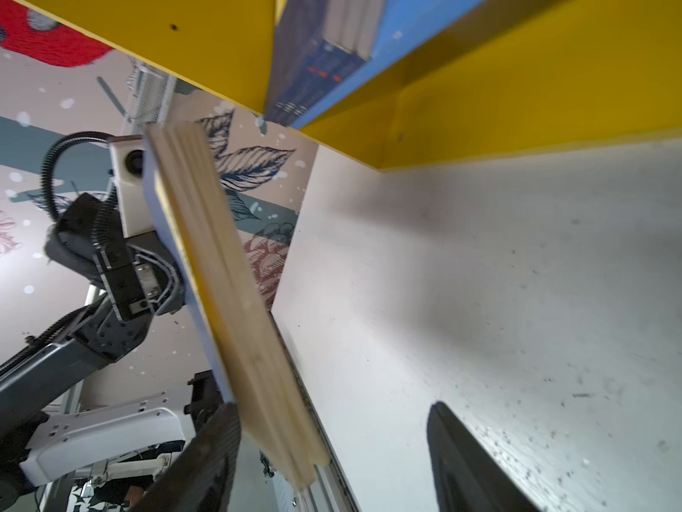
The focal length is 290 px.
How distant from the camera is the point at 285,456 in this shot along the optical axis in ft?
0.482

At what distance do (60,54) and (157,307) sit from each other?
0.607 m

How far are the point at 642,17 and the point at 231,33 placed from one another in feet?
1.058

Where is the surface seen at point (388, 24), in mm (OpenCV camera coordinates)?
(25, -116, 154)

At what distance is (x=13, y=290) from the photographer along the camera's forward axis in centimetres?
56.5

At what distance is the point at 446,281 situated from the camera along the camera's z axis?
265 millimetres

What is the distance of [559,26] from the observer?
0.212 metres

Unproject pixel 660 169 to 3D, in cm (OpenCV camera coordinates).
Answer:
(17.1, -4.4, 15.8)

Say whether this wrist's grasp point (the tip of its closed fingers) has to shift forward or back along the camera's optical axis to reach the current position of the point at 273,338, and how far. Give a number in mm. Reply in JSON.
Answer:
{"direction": "forward", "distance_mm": 55}

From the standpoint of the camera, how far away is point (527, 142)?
0.215m

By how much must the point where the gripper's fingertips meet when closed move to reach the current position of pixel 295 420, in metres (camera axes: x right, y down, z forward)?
(-0.020, 0.032, 0.056)

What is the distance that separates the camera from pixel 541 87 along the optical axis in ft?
0.701

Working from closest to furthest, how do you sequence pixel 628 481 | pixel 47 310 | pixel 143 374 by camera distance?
pixel 628 481 → pixel 47 310 → pixel 143 374

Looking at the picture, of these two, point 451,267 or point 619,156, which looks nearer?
point 619,156

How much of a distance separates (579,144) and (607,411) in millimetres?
147

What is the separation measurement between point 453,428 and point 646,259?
0.155 m

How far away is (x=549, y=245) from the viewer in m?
0.197

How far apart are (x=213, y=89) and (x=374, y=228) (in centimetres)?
23.8

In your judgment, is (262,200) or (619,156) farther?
(262,200)

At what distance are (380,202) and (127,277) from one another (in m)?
0.293

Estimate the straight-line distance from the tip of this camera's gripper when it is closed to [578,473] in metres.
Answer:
0.159

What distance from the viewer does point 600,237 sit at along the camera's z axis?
174 millimetres

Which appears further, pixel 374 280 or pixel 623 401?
pixel 374 280

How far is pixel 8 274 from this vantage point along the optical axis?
0.557m

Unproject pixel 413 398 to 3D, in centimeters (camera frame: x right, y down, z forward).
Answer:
(6.6, 12.2, 26.8)

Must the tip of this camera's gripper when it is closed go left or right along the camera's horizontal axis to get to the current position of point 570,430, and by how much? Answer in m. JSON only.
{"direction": "right", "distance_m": 0.133}

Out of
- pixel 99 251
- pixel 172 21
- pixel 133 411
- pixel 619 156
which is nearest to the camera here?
pixel 619 156
